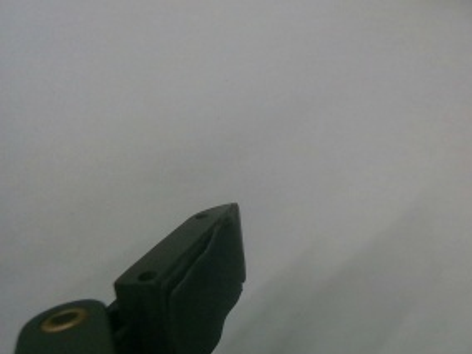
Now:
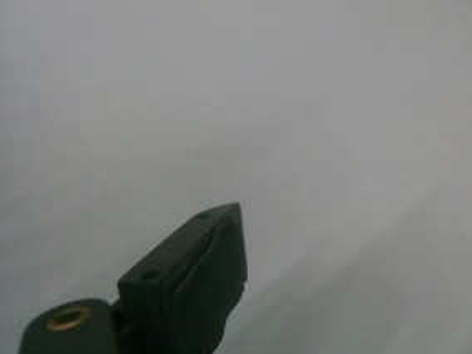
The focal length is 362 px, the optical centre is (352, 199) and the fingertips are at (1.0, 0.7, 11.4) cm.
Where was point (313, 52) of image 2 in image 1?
[303, 55]
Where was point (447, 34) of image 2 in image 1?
[440, 37]
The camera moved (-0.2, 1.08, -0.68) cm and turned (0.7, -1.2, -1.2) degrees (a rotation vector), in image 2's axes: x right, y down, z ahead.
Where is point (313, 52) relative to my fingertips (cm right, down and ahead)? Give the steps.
Same point in image 1: (303, 55)
Lens distortion: small
Without the rotation = (303, 55) rotated by (-0.7, 1.2, 1.2) degrees = (314, 60)
Shift in y = 60 - 52 = 8 px, too small to triangulate
Depth by eye ~ 20.1 cm
Right of the camera = (x - centre x) * depth / focal length = (313 - 352) * 20.1 / 362 = -2.2 cm
Down from the camera = (y - centre y) * depth / focal length = (52 - 199) * 20.1 / 362 = -8.2 cm
Offset = (right, down, depth) - fingertips = (-2.2, -8.2, 20.1) - (1.0, 0.7, 11.4) = (-3.2, -8.9, 8.7) cm
Between the fingers? no
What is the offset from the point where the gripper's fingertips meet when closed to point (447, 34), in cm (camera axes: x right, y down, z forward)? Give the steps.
Same point in image 1: (440, 37)
Lens distortion: small, but there's too little parallax to triangulate reliably
Depth by eye ~ 23.2 cm
Right of the camera = (x - centre x) * depth / focal length = (447 - 352) * 23.2 / 362 = 6.1 cm
Down from the camera = (y - centre y) * depth / focal length = (34 - 199) * 23.2 / 362 = -10.6 cm
Offset = (right, down, depth) - fingertips = (6.1, -10.6, 23.2) - (1.0, 0.7, 11.4) = (5.1, -11.3, 11.8) cm
Between the fingers? no
